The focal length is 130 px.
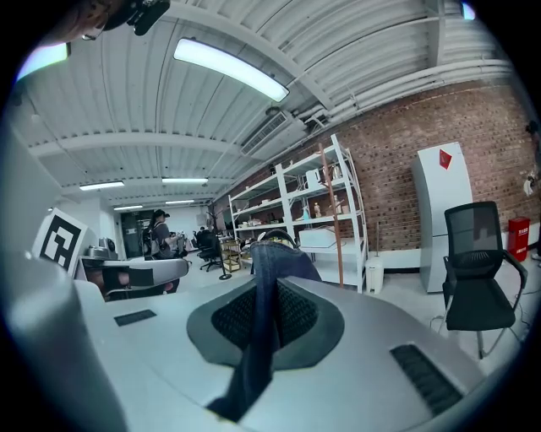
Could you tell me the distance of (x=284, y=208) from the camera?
78.47 inches

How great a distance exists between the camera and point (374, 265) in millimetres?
1156

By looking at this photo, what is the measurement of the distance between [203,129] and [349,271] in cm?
326.4

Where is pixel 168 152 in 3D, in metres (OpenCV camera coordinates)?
(-2.155, -1.292, 2.107)

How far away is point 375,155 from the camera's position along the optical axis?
1451 mm

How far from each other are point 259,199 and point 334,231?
223.4cm

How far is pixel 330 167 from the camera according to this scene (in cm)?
192.9

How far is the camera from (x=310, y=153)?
7.349 feet

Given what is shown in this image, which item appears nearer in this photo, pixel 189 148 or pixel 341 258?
pixel 341 258

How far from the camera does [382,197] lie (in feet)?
4.820

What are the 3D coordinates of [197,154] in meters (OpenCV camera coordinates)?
(-1.696, -1.354, 2.550)

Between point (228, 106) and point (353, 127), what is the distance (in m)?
1.949

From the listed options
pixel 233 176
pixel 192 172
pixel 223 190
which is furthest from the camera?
pixel 223 190

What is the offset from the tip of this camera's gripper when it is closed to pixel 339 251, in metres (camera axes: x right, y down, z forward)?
(0.594, 0.278, 0.893)

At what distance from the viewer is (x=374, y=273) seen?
1.150m

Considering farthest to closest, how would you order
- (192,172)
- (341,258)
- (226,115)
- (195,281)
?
(192,172)
(195,281)
(226,115)
(341,258)

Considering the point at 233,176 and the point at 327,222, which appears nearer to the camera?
the point at 327,222

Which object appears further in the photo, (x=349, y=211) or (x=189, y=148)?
(x=189, y=148)

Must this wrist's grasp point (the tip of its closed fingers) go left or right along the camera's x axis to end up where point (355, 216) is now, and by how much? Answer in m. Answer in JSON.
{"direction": "right", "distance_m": 0.928}

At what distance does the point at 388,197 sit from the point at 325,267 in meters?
1.414

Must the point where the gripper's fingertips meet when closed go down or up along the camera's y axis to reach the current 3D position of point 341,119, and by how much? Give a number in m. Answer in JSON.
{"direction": "up", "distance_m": 1.480}

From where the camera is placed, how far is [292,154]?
2.553 meters

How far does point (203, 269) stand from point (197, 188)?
10.490ft

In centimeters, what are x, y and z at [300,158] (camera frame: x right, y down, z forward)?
(58.8, -111.4, 241.2)

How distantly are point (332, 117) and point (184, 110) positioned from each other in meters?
2.189

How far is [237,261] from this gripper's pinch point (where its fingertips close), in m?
3.692

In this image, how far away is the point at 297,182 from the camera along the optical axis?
2.489 m
